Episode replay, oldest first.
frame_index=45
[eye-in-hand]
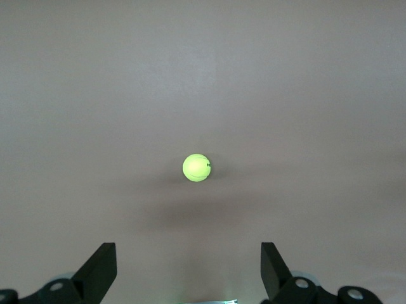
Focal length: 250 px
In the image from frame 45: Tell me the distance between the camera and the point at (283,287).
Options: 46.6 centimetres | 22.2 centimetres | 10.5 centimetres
10.5 centimetres
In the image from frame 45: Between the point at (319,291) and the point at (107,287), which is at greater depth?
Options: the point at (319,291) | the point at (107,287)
the point at (107,287)
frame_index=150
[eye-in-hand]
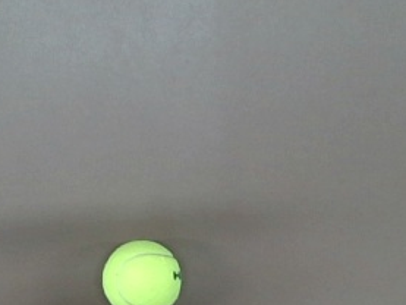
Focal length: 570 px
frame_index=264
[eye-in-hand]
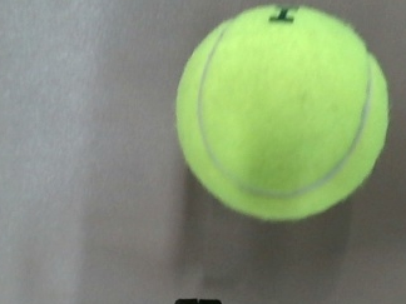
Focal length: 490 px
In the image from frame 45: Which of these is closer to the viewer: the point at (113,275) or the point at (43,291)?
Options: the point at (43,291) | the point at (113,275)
the point at (43,291)
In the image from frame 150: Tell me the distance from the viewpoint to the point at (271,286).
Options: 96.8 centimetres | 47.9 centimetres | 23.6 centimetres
47.9 centimetres
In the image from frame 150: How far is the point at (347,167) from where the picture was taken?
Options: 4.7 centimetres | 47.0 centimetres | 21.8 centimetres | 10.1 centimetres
47.0 centimetres
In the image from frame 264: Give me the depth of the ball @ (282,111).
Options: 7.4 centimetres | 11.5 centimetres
11.5 centimetres
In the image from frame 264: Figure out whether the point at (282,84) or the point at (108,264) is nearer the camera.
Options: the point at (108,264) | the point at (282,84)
the point at (282,84)
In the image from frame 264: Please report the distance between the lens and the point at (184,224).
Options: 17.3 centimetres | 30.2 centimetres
17.3 centimetres
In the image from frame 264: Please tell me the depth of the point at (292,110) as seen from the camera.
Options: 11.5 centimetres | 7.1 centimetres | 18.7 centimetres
11.5 centimetres
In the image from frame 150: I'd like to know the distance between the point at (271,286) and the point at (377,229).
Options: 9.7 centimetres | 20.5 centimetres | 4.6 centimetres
9.7 centimetres
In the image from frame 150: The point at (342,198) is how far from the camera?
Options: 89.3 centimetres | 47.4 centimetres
47.4 centimetres
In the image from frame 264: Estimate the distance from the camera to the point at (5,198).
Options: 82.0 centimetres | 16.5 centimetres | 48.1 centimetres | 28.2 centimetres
16.5 centimetres
